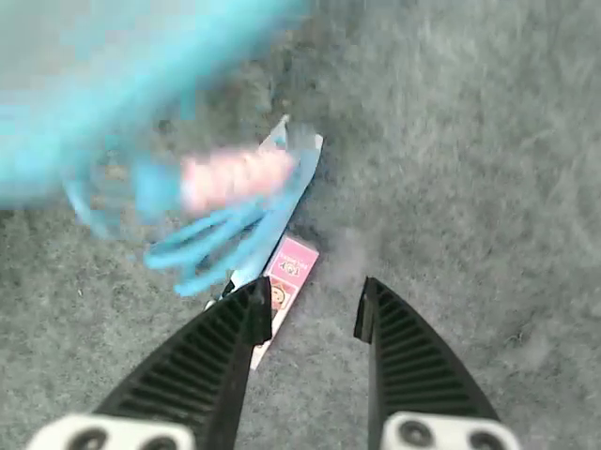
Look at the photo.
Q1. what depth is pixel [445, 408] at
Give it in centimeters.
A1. It's about 8.3 cm away.

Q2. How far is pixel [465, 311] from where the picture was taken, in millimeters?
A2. It's 202 mm away.

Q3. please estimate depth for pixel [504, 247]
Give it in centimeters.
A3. It's roughly 20.1 cm from the lens.

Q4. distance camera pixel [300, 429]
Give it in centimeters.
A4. About 20.4 cm.

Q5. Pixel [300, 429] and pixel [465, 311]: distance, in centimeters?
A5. About 9.7 cm apart.

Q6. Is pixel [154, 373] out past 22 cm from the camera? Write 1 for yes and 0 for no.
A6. 0

